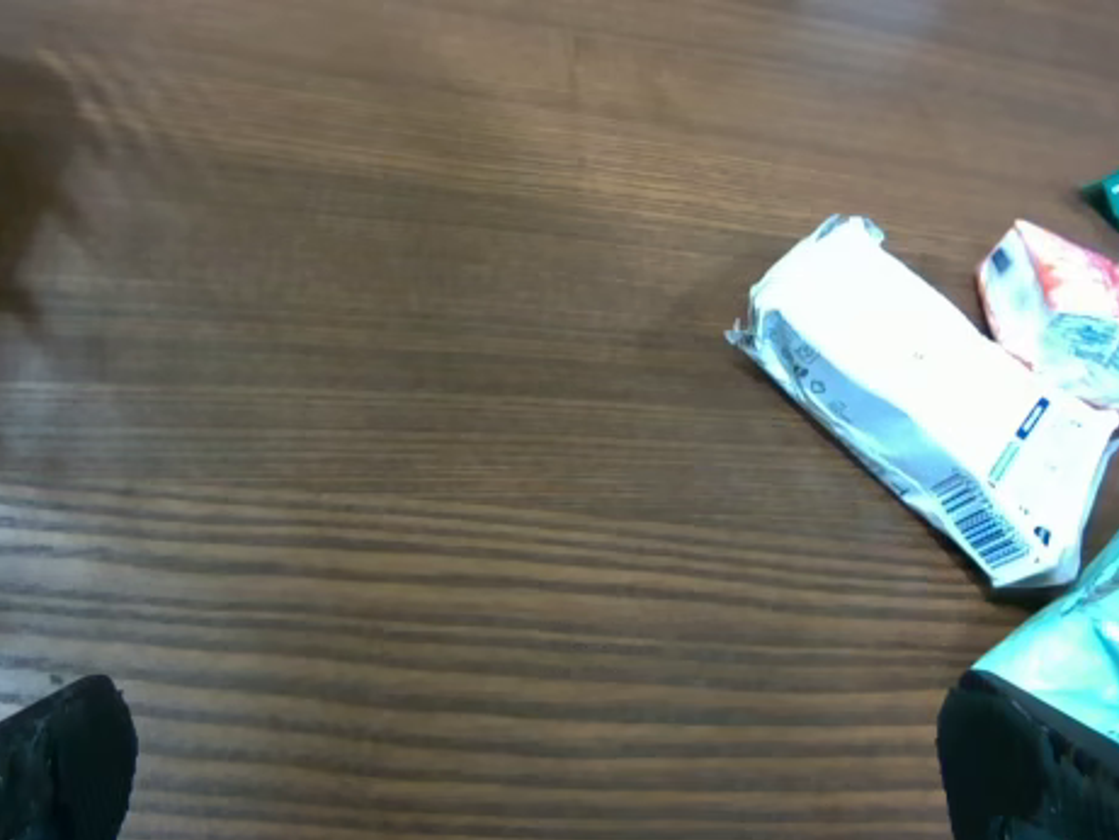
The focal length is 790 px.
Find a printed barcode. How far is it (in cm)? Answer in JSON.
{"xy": [989, 535], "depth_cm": 23.1}
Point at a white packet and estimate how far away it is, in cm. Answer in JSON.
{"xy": [989, 450], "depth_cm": 23.5}
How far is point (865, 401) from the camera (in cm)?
23.9
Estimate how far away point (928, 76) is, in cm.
38.1
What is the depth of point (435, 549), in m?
0.209
